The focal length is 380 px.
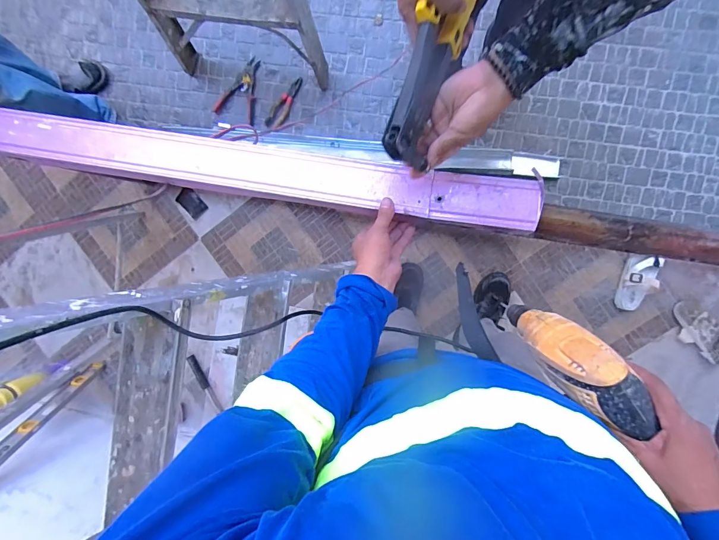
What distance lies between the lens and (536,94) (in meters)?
1.25

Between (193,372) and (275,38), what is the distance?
1275mm

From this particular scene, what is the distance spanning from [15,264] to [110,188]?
2.055 feet

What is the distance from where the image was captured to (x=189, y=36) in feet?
4.13

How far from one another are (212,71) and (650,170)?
1547 millimetres

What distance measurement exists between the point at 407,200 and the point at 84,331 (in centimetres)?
162.3

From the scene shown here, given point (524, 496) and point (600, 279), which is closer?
point (524, 496)

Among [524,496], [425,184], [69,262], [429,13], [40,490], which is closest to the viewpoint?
[524,496]

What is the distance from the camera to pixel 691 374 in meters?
1.31

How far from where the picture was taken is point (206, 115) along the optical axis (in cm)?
140.7

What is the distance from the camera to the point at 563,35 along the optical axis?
38.2 cm

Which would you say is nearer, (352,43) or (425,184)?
(425,184)

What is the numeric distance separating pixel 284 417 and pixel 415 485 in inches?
6.32

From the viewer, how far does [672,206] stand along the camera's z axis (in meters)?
1.27

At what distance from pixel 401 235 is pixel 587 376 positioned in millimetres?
321

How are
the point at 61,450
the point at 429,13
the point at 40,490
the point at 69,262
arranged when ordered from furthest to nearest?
the point at 69,262 → the point at 61,450 → the point at 40,490 → the point at 429,13

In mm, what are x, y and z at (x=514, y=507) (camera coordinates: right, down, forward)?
(87, 133, 213)

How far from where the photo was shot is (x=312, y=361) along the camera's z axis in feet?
1.33

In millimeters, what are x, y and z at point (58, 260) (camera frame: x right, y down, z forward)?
(-1208, -37, 1531)

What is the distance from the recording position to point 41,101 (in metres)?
1.12

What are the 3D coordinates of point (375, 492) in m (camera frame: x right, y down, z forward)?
(0.009, 0.124, 0.213)

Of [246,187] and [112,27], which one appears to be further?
[112,27]

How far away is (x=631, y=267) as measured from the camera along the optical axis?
129.0 centimetres
